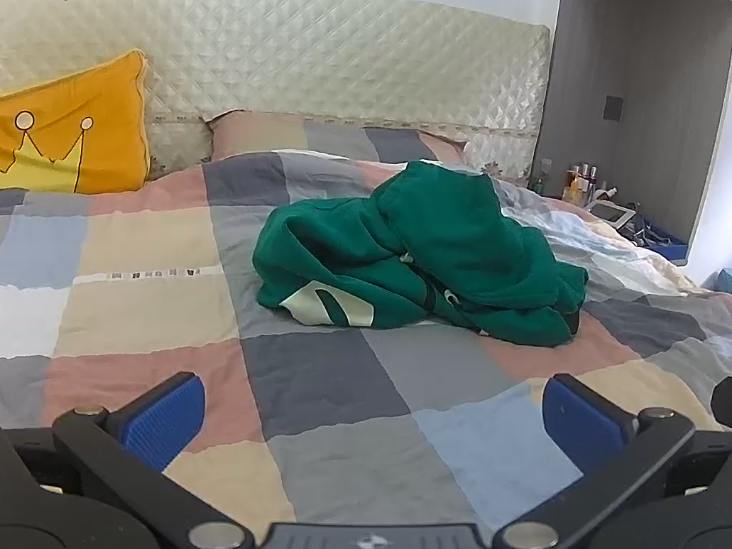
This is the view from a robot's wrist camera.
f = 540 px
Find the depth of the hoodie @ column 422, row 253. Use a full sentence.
The image puts the hoodie @ column 422, row 253 at a depth of 0.808 meters.
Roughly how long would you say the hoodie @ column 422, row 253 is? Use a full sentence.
From one end to the other, the hoodie @ column 422, row 253 is roughly 0.475 meters.
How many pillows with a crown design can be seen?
One
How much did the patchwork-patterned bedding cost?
The photo doesn't show what the bedding cost, so I can't tell.
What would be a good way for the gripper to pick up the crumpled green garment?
Pinch a raised fold and lift
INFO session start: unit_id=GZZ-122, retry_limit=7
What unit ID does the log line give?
The log line gives the unit ID as GZZ-122.
